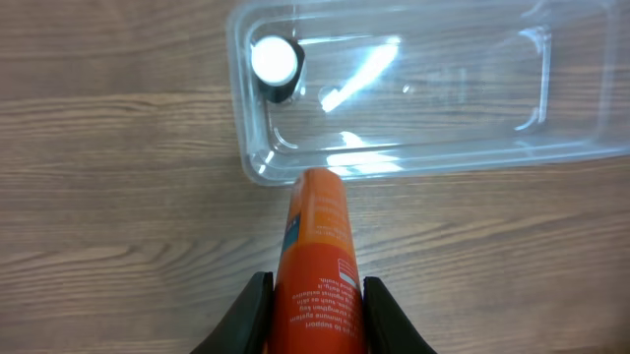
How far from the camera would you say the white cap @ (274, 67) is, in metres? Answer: 0.211
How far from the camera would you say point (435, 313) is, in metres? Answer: 0.389
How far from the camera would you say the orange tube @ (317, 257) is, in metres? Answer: 0.093
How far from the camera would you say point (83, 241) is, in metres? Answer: 0.346
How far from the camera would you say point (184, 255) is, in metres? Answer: 0.356
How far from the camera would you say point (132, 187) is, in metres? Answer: 0.338
